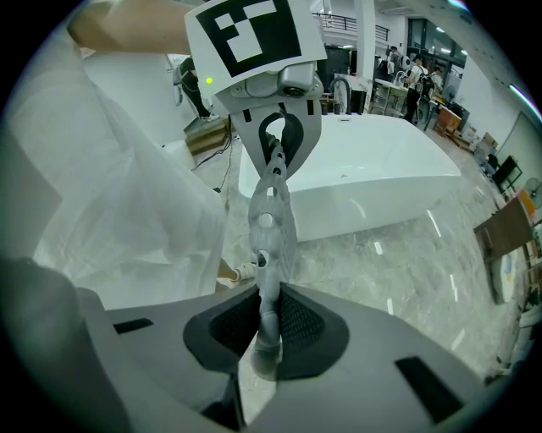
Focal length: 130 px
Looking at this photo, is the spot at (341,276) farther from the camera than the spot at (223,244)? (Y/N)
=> N
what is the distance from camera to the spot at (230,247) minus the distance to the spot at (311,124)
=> approx. 997 millimeters
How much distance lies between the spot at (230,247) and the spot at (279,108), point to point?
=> approx. 1136 millimeters
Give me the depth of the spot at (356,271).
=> approx. 796 millimeters
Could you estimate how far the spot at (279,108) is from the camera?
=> approx. 106 millimeters
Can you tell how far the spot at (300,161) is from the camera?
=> approx. 155 millimeters
